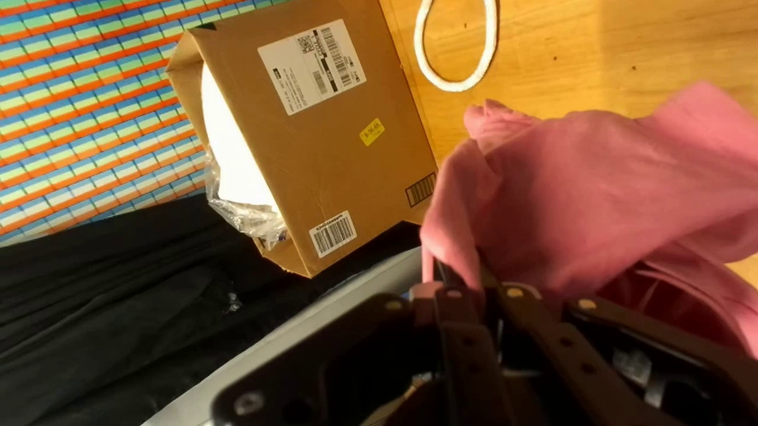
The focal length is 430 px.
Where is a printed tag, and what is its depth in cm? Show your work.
Position in the image: (311, 63)
Edges: (299, 33), (327, 98)
Apparent size = sqrt((327 - 299)^2 + (98 - 33)^2) = 71 px
Real size ≈ 10.1 cm
Depth = focal length * real size / apparent size = 430 * 10.1 / 71 = 61.2 cm
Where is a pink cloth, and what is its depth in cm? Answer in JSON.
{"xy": [598, 200], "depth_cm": 17.0}
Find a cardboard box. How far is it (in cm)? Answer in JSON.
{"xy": [338, 144], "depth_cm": 68.8}
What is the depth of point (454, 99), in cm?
69.2
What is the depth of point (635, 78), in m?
0.47
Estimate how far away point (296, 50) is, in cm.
64.1
